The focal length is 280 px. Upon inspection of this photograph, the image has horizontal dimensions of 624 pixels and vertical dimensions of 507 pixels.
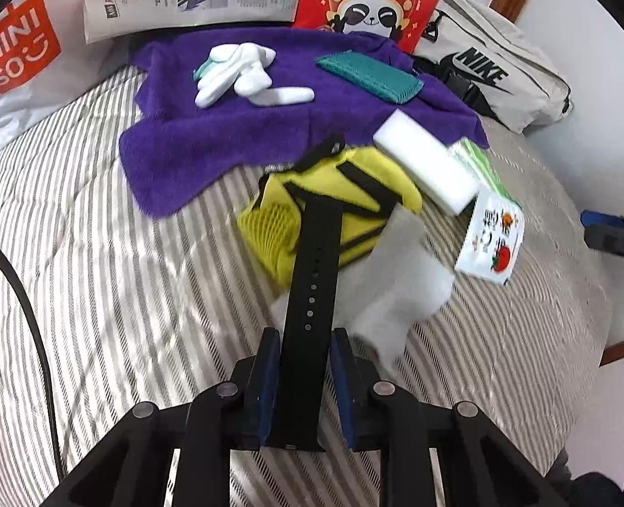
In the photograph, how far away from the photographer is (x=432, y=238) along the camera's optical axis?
7.58 inches

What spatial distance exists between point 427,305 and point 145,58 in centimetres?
34.2

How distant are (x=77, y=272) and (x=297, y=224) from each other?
135 mm

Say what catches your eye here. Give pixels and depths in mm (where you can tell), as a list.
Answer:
- Miniso bag (10, 65)
- yellow mesh pouch (269, 235)
- purple towel (200, 151): 152 mm
- white tissue (393, 281): 156 mm
- black perforated strap (312, 268): 128 mm
- white sponge block (425, 174): 171 mm

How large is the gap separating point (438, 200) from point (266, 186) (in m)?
0.12

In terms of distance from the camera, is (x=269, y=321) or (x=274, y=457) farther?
(x=269, y=321)

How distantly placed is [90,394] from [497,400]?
25.1cm

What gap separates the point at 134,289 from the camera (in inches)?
5.01

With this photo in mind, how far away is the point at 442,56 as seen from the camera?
347mm

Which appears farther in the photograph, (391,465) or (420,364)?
(420,364)

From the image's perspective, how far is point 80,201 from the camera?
14.2 centimetres

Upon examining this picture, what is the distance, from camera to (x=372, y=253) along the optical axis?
153 mm

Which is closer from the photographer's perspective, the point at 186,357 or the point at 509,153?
the point at 186,357

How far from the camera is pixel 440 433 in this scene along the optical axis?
6.3 centimetres

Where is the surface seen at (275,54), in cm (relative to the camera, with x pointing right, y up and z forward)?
(-3.9, 22.6, 25.3)

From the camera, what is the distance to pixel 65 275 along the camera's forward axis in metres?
0.12

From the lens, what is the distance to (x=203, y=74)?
0.698 feet

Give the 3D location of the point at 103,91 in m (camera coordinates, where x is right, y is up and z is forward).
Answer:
(-0.229, 0.185, 0.202)
